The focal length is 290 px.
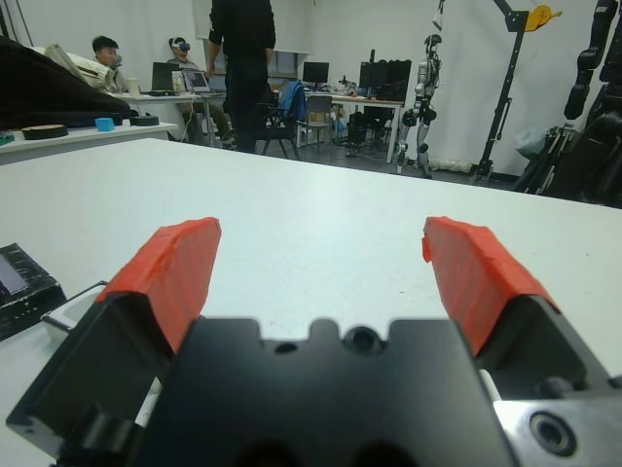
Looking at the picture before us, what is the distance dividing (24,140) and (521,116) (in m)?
3.551

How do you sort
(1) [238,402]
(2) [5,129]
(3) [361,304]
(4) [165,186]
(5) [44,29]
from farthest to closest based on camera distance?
1. (5) [44,29]
2. (2) [5,129]
3. (4) [165,186]
4. (3) [361,304]
5. (1) [238,402]

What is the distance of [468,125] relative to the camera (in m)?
3.081

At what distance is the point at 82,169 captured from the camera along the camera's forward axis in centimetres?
63.2

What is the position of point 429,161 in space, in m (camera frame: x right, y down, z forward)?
(1.370, -0.822, 3.367)

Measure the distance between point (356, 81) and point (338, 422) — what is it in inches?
167.60

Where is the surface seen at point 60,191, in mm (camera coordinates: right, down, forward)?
(-424, -71, 505)

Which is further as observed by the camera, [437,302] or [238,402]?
[437,302]

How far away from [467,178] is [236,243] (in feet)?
11.043

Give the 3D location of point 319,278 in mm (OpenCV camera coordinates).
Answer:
(9, 46, 289)

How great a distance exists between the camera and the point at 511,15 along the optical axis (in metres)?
2.366

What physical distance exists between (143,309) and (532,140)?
3477 millimetres

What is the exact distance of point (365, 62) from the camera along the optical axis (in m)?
3.551

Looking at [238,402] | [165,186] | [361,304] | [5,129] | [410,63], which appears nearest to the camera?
[238,402]

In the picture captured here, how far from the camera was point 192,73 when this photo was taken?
315.1 centimetres

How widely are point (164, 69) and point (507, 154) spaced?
3561 mm

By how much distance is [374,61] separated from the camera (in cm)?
360.8

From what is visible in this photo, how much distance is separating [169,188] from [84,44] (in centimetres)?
328.8

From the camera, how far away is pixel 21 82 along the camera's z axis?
869 millimetres

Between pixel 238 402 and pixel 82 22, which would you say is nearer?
pixel 238 402

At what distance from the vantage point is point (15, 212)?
0.415 m

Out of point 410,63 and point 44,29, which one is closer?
point 44,29

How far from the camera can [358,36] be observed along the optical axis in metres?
3.620
